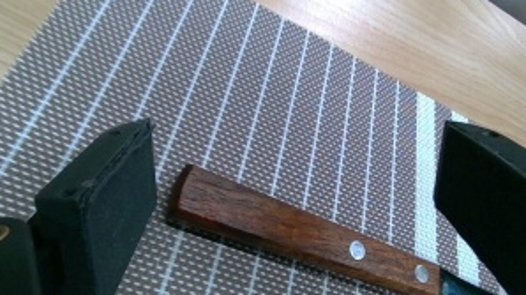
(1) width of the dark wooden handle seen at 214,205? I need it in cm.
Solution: The dark wooden handle seen at 214,205: about 1.4 cm.
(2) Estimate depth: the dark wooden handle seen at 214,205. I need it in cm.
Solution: 11.2 cm or so.
